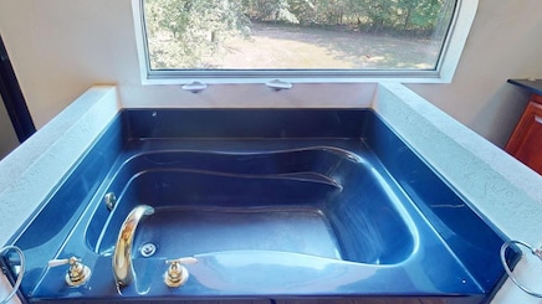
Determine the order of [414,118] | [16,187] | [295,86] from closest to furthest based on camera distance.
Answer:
[16,187] → [414,118] → [295,86]

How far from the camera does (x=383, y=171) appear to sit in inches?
64.4

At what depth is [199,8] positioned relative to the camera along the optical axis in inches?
61.3

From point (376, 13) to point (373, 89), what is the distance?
0.42 meters

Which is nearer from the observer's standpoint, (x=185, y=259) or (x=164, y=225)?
(x=185, y=259)

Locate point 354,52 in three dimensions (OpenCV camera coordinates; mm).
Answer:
(481, -593, 1813)

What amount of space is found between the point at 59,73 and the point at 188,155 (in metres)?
0.84

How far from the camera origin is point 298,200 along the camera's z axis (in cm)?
188

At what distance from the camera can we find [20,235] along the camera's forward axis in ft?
2.83

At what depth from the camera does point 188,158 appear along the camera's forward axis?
1.71m

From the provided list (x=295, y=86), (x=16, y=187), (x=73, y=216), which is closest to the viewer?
(x=16, y=187)

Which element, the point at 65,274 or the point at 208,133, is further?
the point at 208,133

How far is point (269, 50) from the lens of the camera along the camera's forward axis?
5.66 ft

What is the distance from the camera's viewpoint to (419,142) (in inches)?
55.9

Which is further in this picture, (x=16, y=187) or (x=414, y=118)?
(x=414, y=118)

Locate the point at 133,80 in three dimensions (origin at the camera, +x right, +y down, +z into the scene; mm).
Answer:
(-776, -405, 1579)

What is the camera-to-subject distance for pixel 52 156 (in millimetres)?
1051

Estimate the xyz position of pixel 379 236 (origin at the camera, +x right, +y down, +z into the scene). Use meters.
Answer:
(0.49, 0.39, 1.47)

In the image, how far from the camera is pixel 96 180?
1373 mm

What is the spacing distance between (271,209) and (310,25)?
1098 mm

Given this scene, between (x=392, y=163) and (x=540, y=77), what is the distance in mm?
1081

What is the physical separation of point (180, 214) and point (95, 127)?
0.70 m

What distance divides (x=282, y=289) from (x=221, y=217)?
0.85m
